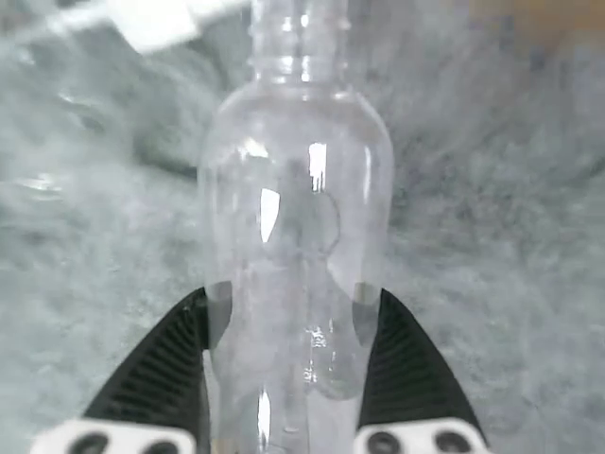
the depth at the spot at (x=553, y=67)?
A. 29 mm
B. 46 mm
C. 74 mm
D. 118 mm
D. 118 mm
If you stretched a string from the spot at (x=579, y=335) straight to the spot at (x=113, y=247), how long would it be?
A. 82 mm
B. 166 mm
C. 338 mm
B. 166 mm
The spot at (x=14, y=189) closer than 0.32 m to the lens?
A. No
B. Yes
B. Yes
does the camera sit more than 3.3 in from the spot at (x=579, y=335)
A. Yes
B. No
A. Yes
